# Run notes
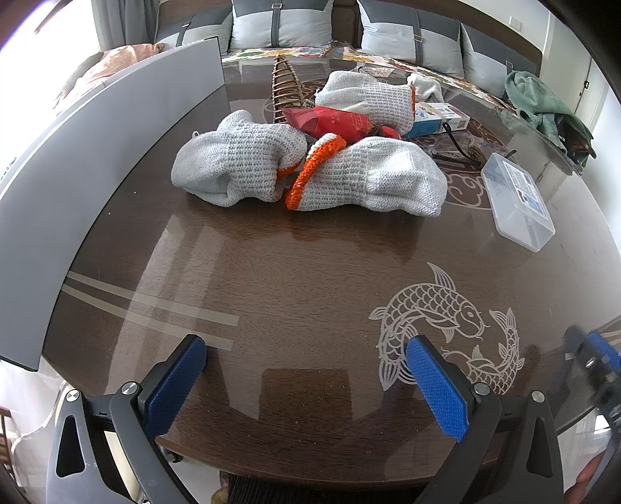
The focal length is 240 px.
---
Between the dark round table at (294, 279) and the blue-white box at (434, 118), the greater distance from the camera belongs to the blue-white box.
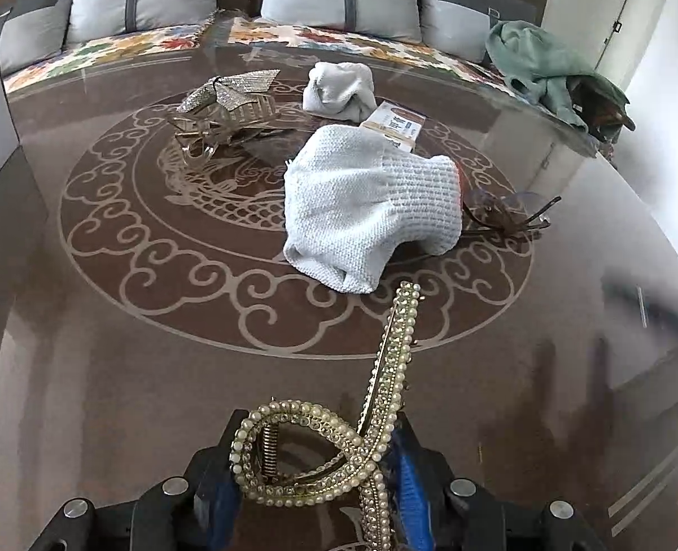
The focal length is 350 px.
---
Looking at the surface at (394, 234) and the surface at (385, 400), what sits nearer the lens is the surface at (385, 400).
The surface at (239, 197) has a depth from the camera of 20.0 cm.
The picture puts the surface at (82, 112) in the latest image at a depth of 26.1 cm.
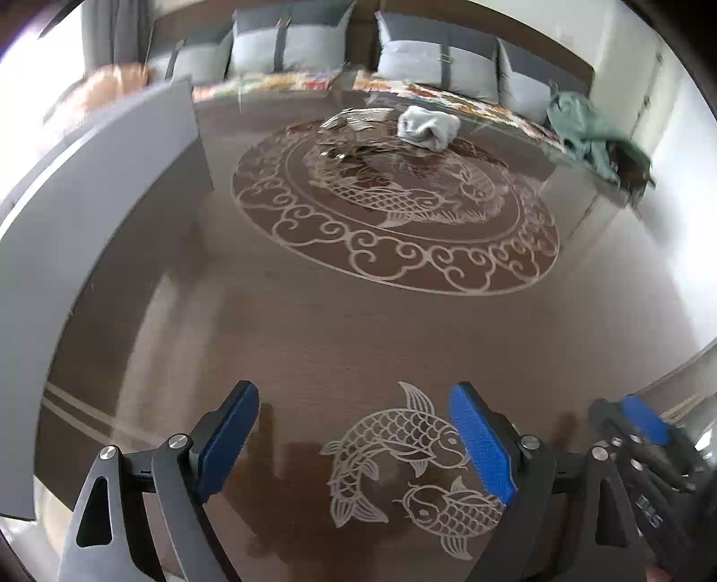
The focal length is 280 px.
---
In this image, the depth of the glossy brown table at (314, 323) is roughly 15.5 cm.
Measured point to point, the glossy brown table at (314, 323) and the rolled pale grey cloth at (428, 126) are 26.2 cm apart.
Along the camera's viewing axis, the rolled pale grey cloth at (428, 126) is 25.5 cm out.
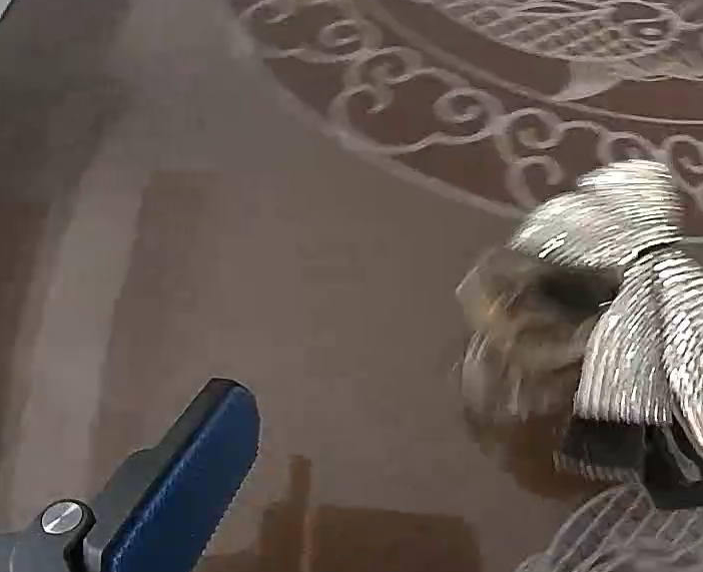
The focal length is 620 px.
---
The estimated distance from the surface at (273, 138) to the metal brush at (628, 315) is 12.7 cm.
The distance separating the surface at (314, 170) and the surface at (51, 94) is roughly 11.3 cm.
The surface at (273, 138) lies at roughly 19.5 cm from the camera.
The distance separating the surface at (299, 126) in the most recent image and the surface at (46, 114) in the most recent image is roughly 10.0 cm.
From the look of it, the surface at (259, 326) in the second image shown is 14.7 cm from the camera.
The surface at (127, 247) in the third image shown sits 17.7 cm from the camera.
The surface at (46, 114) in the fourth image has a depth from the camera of 20.5 cm.
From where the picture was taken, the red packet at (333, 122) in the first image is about 13.6 cm away.
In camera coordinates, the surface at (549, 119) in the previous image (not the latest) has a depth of 81.5 cm.
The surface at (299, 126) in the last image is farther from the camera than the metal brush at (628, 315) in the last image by 8.6 cm.
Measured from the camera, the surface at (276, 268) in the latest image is 17.5 cm away.
